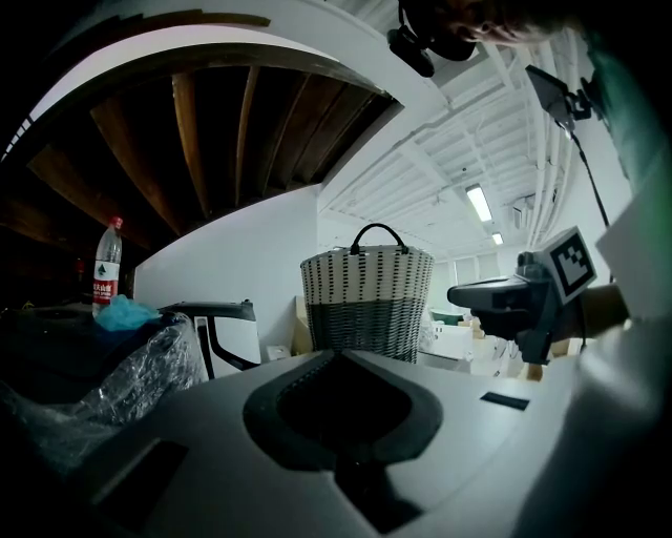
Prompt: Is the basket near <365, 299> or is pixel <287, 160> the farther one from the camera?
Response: pixel <287, 160>

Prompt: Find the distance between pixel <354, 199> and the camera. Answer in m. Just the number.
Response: 2.374

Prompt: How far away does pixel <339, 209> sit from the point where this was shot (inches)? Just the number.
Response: 106.9

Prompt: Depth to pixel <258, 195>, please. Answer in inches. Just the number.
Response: 55.0

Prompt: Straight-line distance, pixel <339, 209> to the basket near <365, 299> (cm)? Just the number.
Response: 261.6

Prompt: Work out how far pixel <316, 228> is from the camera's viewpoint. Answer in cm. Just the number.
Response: 185.5

